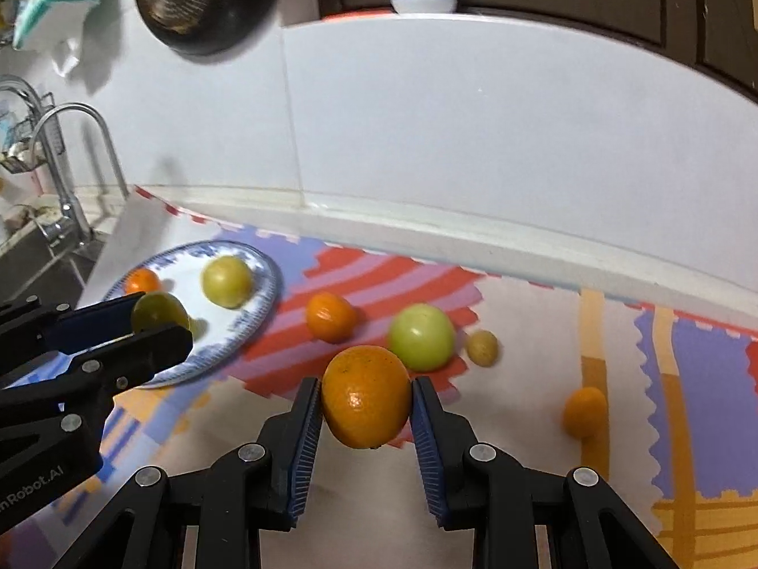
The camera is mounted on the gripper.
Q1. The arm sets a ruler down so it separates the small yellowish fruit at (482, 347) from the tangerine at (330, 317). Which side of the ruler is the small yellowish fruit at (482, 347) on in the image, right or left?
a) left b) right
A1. b)

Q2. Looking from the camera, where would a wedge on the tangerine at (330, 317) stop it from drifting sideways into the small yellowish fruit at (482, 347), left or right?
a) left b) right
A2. b)

